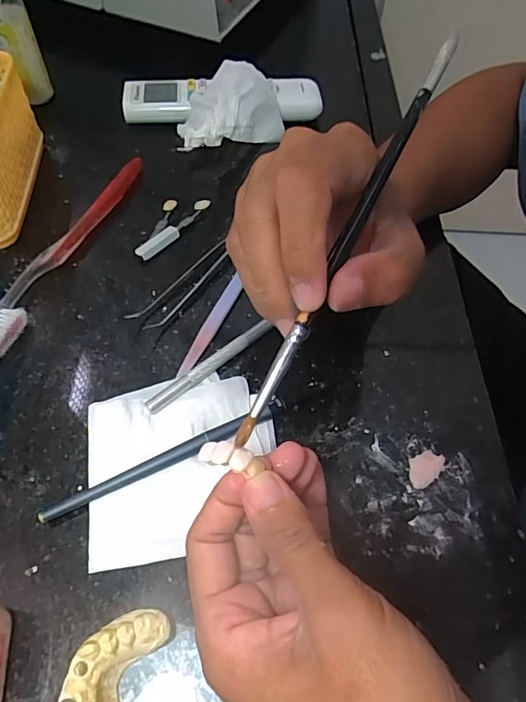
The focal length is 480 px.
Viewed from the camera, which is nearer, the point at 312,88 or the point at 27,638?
the point at 27,638

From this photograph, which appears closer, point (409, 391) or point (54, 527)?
point (54, 527)

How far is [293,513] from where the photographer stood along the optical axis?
0.563 ft

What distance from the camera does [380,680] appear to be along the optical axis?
0.134m

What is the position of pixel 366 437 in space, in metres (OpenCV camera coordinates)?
(0.057, 0.047, 0.257)

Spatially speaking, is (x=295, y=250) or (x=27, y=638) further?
(x=27, y=638)

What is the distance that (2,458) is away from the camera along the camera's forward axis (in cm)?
24.6

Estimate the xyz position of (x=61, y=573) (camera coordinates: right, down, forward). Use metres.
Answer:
(-0.092, 0.101, 0.218)

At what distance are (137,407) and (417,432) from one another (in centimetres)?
15.3

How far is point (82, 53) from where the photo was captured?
534mm

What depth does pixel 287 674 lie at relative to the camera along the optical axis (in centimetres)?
14.7

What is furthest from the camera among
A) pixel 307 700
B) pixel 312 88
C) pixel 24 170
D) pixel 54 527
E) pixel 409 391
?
pixel 312 88

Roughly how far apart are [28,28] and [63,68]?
0.485 ft

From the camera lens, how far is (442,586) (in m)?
0.218

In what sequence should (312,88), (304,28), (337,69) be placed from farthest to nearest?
(337,69) → (304,28) → (312,88)

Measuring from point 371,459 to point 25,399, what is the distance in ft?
0.627

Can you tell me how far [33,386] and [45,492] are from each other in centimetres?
6.3

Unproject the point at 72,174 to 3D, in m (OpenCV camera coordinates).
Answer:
(-0.203, -0.188, 0.517)

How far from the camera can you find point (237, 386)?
0.866ft

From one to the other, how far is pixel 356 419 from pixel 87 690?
0.169 metres

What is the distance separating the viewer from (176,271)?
31.5 centimetres

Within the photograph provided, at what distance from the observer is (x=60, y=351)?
0.281 m
